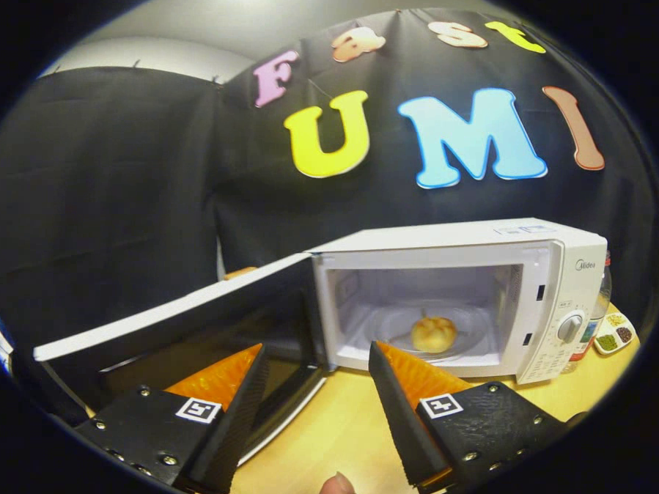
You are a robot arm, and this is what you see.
(1) I'd like the distance from the camera to the food located at (433, 333).
A: 0.301 m
B: 0.453 m
C: 0.681 m
D: 1.024 m
Solution: A
(2) distance from the food located at (433, 333) to the white microwave located at (465, 295)?
A: 0.334 m
B: 0.215 m
Solution: B
(3) The spot at pixel (273, 413) is how far from the camera?
A: 0.080 m
B: 0.049 m
C: 0.130 m
D: 0.213 m
Solution: D
